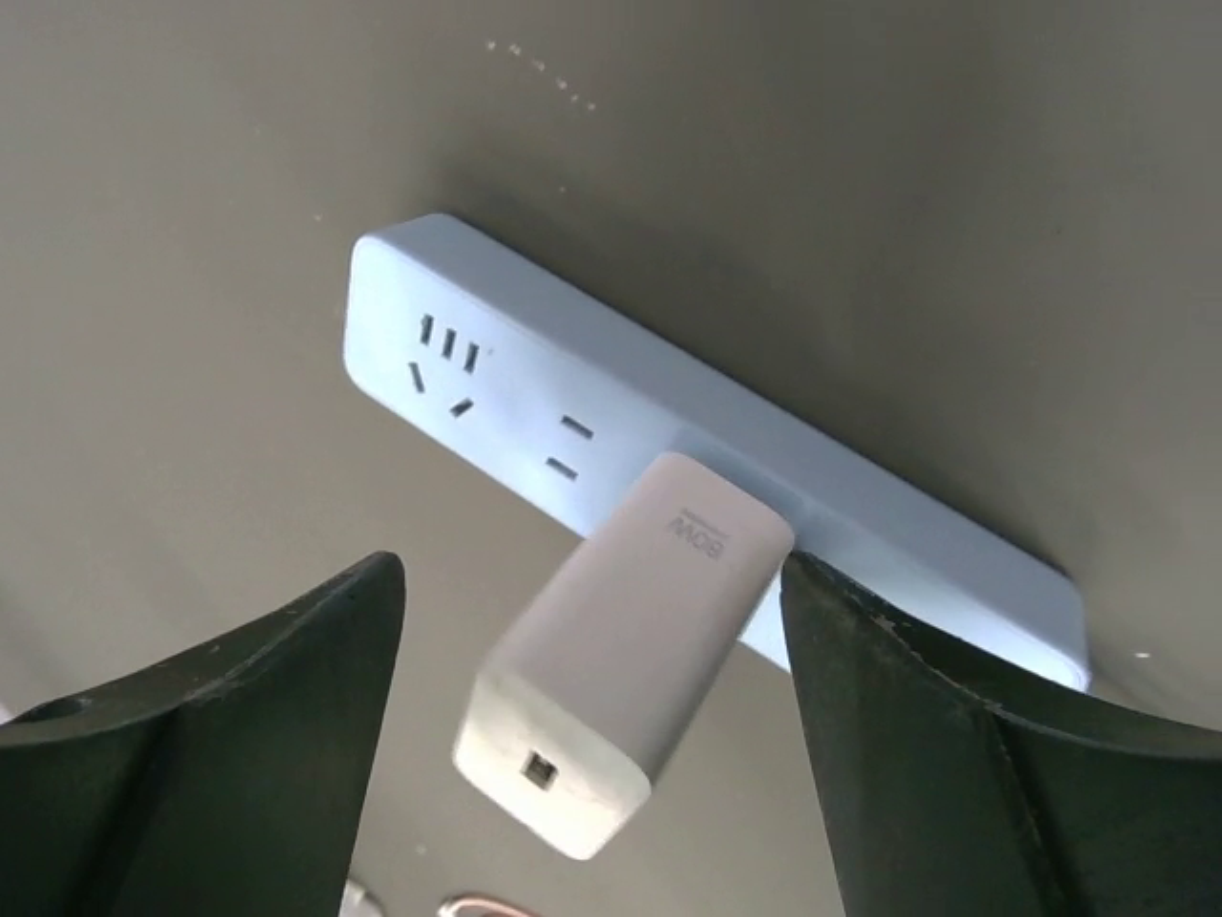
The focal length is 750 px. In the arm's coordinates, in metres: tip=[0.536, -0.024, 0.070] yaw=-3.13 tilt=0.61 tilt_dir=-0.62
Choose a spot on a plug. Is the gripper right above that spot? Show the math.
Plug: pixel (587, 696)
Going straight down, the gripper lands at: (592, 566)
Error right in the image: about 0.020 m
Error up in the image: about 0.008 m (measured parallel to the ground, though from here the point appears below the landing spot)
Image right, in the arm's axes = (cos(yaw), sin(yaw)) = (cos(-3.13), sin(-3.13)) = (-1.000, -0.012)
Image up, in the arm's axes = (-sin(yaw), cos(yaw)) = (0.012, -1.000)
Move = error right * image right + error up * image up = 0.020 * (-1.000, -0.012) + 0.008 * (0.012, -1.000) = (-0.020, -0.008) m
Goal = tip + move = (0.536, -0.024) + (-0.020, -0.008) = (0.516, -0.032) m
Length of the move = sqrt((-0.020)^2 + (-0.008)^2) = 0.022 m
Lined up (within 0.02 m)? 0.022 >= 0.02, so no
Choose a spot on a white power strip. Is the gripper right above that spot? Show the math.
White power strip: pixel (554, 392)
Going straight down, the gripper lands at: (592, 566)
Error right in the image: about -0.021 m
Error up in the image: about 0.025 m
Image right, in the arm's axes = (cos(yaw), sin(yaw)) = (cos(-3.13), sin(-3.13)) = (-1.000, -0.012)
Image up, in the arm's axes = (-sin(yaw), cos(yaw)) = (0.012, -1.000)
Move = error right * image right + error up * image up = -0.021 * (-1.000, -0.012) + 0.025 * (0.012, -1.000) = (0.021, -0.025) m
Goal = tip + move = (0.536, -0.024) + (0.021, -0.025) = (0.557, -0.049) m
Length of the move = sqrt(0.021^2 + (-0.025)^2) = 0.033 m
Lined up (within 0.02 m)? 0.033 >= 0.02, so no
